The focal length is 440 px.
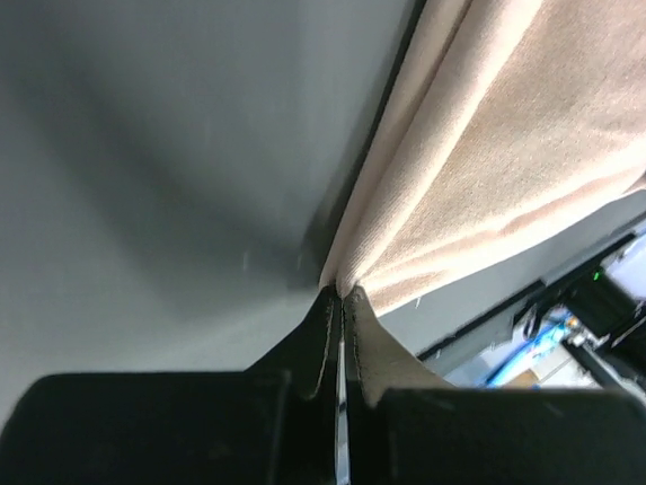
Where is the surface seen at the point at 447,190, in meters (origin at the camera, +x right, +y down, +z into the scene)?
(0.042, -0.018, 0.147)

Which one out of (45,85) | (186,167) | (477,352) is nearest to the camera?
(45,85)

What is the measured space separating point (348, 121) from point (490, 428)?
0.263 feet

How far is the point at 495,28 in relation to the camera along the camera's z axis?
0.10 metres

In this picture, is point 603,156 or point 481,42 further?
point 603,156

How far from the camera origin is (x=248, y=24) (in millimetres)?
70

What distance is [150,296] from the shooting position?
0.11m

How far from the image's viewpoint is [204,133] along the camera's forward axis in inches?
3.23

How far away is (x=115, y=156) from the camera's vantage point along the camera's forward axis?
76 millimetres

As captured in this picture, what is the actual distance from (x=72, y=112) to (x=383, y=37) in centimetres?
5.7

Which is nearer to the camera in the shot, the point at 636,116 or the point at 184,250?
the point at 184,250

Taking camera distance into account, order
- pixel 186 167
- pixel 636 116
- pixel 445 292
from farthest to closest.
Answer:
pixel 445 292, pixel 636 116, pixel 186 167

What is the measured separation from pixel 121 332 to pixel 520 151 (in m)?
0.14

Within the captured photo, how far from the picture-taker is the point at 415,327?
290mm

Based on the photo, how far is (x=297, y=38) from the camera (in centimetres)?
7.6

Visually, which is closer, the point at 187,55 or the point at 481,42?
the point at 187,55

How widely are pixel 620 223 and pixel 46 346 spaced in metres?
0.51

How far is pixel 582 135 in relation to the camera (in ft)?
0.55

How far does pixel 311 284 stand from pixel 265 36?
0.10 meters

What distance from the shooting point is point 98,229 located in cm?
8.6

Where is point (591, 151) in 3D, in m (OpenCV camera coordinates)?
(0.112, -0.038, 0.178)

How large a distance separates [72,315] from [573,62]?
156 mm

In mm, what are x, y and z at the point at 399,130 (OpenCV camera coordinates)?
(19, -28, 111)
